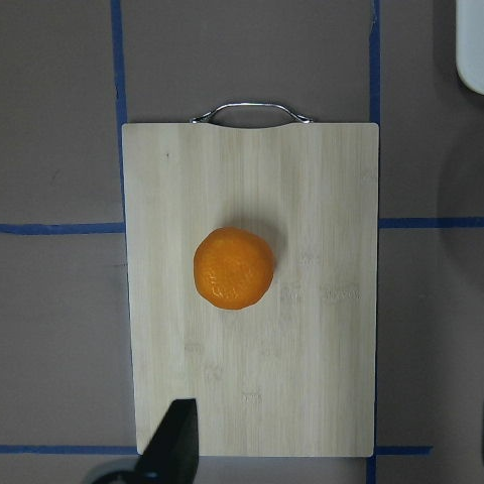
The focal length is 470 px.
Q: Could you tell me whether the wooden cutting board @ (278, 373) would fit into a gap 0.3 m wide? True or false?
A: True.
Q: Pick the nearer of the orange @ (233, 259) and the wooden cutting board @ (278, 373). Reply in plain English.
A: The orange is closer to the camera.
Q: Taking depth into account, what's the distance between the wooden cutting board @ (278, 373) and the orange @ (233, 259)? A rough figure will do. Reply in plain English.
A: Approximately 0.14 m.
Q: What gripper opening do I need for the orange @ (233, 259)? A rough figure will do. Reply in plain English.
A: 0.07 m wide.
